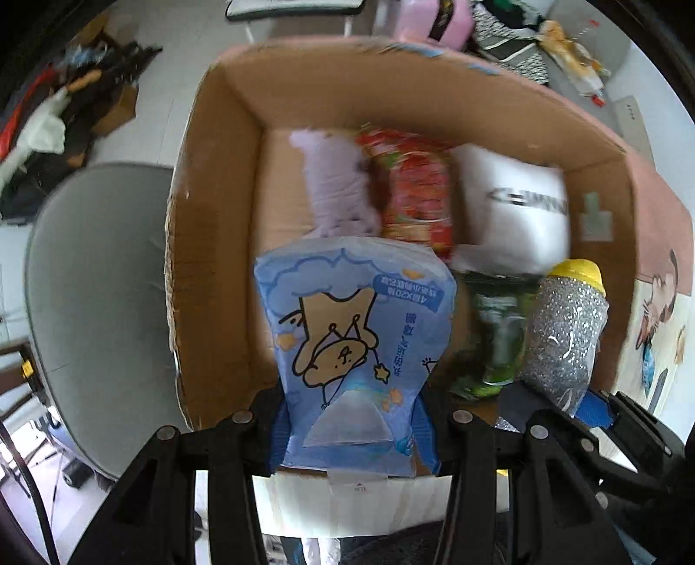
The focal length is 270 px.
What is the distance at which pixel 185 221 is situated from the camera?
0.424 feet

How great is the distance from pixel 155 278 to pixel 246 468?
291 millimetres

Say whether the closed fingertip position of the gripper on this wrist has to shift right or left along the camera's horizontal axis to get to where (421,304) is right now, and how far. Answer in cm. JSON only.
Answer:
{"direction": "right", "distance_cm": 2.5}

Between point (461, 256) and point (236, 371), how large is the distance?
0.207m

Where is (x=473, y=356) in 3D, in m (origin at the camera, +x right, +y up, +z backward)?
(0.103, -0.051, -0.202)

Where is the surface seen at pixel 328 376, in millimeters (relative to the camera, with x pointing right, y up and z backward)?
(-7, -27, -88)

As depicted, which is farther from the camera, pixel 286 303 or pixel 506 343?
pixel 506 343

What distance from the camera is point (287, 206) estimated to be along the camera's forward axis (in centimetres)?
21.7

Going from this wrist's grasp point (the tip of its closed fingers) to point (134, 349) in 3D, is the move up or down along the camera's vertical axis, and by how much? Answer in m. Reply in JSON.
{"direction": "down", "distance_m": 0.025}

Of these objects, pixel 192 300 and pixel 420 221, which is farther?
pixel 420 221

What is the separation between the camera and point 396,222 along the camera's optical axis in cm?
18.7

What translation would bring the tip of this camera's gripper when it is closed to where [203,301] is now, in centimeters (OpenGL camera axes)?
(-9.6, 3.1, -2.7)

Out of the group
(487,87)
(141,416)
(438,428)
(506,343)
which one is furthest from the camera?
(141,416)

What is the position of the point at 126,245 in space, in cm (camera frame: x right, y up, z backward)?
(-24.4, 5.5, -21.0)

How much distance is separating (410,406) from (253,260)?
184mm

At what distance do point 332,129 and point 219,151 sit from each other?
0.345 feet

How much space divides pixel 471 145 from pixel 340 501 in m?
0.428

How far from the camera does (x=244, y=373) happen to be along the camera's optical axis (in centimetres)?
22.4

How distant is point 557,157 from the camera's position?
0.568 feet

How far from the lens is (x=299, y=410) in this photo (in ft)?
0.291

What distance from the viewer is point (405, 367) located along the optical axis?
0.299 ft

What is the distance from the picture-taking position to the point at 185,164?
11.7cm

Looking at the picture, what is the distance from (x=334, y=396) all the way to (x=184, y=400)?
10.7 cm

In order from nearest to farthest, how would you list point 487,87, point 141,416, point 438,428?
point 438,428
point 487,87
point 141,416

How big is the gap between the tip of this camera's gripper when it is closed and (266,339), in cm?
12.9

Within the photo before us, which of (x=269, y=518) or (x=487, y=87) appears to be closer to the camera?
(x=487, y=87)

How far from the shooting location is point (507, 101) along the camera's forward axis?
124 mm
